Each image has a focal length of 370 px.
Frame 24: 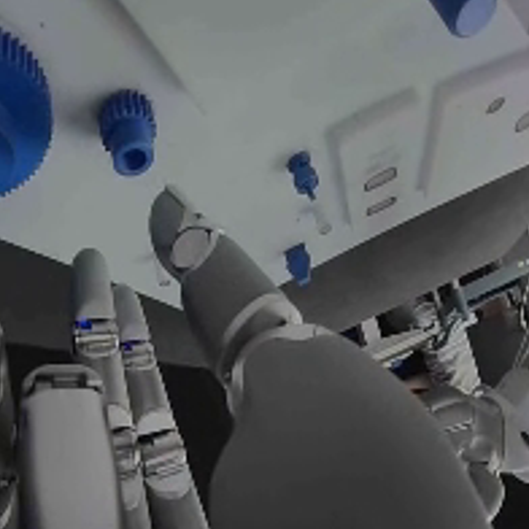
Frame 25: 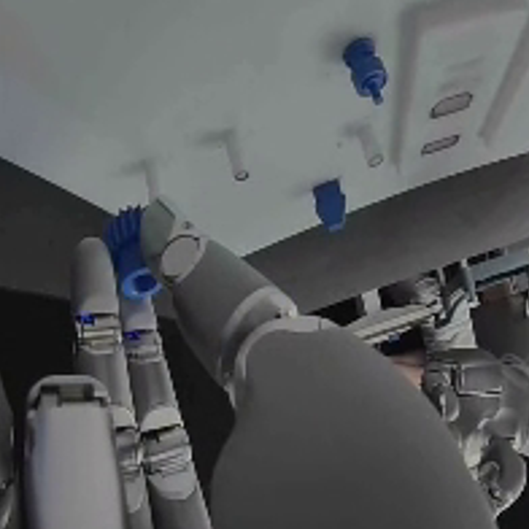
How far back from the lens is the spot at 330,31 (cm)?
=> about 13.3 cm
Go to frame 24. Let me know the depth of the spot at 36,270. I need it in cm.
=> about 20.1 cm
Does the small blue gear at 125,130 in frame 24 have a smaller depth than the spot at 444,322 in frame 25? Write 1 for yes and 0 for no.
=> 1
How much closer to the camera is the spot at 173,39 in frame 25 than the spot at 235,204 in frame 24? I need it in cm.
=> 10.7 cm
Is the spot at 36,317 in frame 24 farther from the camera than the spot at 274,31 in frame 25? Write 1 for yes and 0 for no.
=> 1
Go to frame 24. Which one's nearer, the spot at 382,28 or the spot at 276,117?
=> the spot at 382,28
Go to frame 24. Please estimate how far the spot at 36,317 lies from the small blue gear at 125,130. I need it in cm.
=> about 18.4 cm
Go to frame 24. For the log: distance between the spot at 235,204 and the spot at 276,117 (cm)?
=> about 6.0 cm
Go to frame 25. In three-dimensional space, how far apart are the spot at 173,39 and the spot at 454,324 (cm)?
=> about 165.0 cm
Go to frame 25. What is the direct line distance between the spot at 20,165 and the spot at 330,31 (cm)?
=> about 13.0 cm
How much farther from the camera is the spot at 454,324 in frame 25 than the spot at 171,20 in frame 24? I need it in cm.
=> 138.6 cm
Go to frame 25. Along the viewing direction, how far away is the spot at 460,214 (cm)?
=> about 39.1 cm
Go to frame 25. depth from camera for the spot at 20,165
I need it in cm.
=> about 13.2 cm
